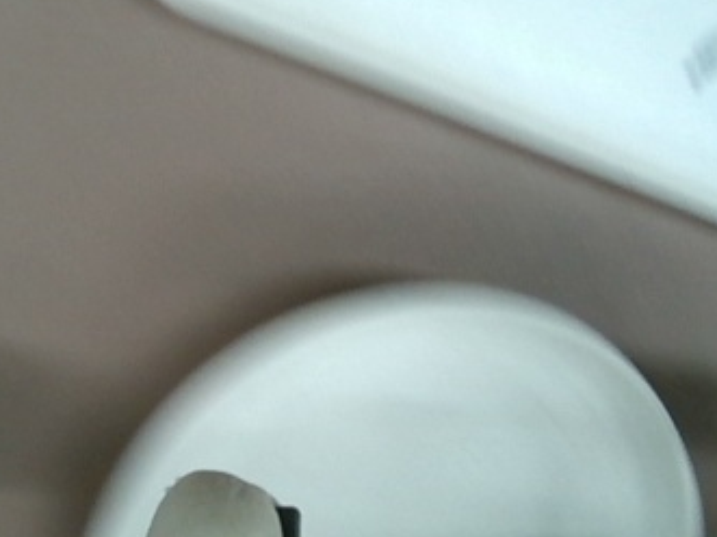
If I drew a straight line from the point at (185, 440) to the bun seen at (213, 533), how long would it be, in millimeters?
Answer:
Approximately 124 millimeters
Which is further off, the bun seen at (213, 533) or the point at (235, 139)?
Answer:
The point at (235, 139)
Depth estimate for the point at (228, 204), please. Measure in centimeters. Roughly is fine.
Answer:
Approximately 24 centimeters
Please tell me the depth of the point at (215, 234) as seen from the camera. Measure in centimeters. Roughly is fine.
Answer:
Approximately 24 centimeters
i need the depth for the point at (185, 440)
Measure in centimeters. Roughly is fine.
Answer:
Approximately 24 centimeters
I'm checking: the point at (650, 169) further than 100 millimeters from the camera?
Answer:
Yes
